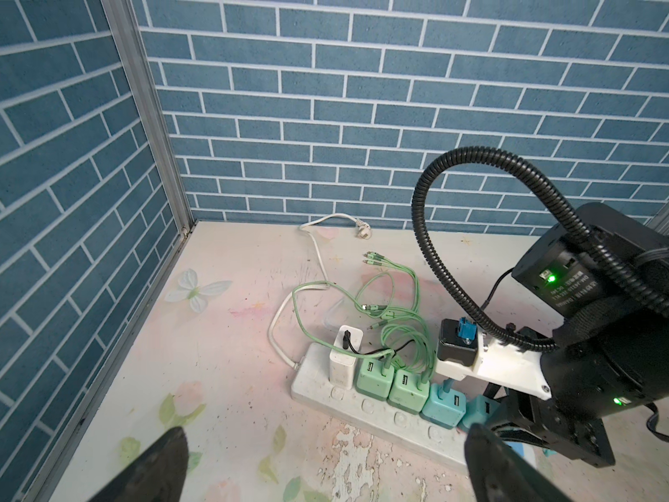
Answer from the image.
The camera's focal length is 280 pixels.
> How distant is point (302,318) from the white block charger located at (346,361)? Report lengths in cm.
16.6
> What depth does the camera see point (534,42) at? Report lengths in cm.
53.3
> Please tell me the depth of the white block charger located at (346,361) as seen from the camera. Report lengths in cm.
33.9
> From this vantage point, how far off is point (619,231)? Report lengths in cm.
18.9
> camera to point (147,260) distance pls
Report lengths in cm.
57.2
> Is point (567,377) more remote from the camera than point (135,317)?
no
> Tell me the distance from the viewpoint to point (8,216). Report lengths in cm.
30.3
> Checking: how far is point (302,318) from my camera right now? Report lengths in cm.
48.7
